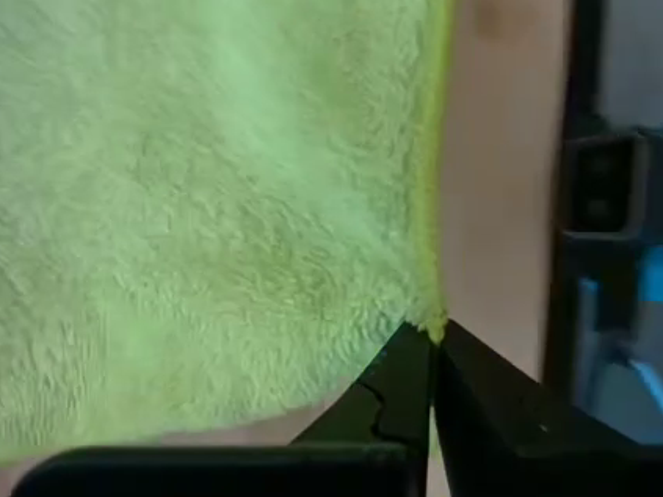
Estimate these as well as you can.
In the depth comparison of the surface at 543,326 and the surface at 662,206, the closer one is the surface at 662,206.
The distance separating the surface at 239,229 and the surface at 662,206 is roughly 16.3 cm.
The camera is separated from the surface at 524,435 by 5.8 cm.
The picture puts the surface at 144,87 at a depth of 18.7 cm.
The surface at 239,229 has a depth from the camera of 18.6 cm.
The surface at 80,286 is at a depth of 18.3 cm.
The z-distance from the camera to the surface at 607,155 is 20.4 cm.
